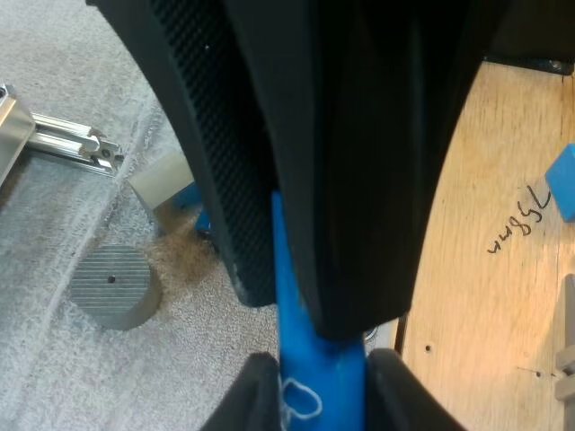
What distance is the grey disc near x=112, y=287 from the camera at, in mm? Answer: around 343 millimeters
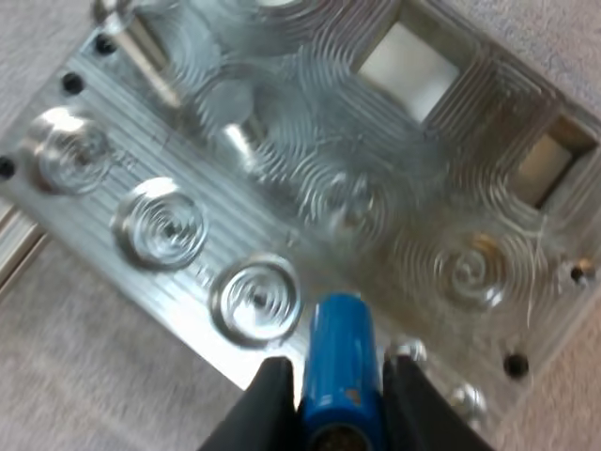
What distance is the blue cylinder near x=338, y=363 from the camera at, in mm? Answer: around 112 millimeters
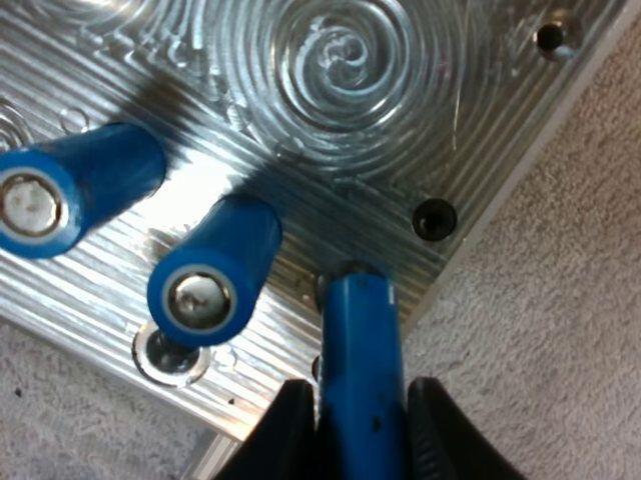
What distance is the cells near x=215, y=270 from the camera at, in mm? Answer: around 102 millimeters
